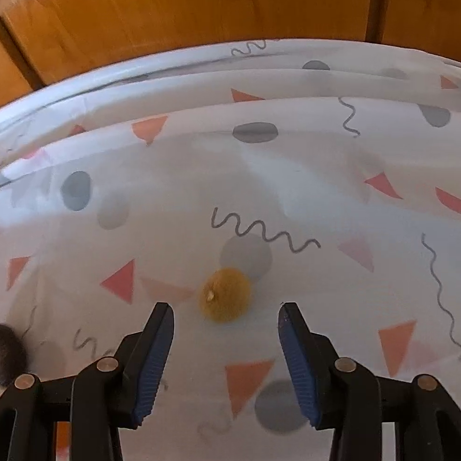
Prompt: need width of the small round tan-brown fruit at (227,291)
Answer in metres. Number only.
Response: 0.025

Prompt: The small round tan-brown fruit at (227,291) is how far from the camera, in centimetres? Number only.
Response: 13.8

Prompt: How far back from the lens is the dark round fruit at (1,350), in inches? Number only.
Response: 5.2

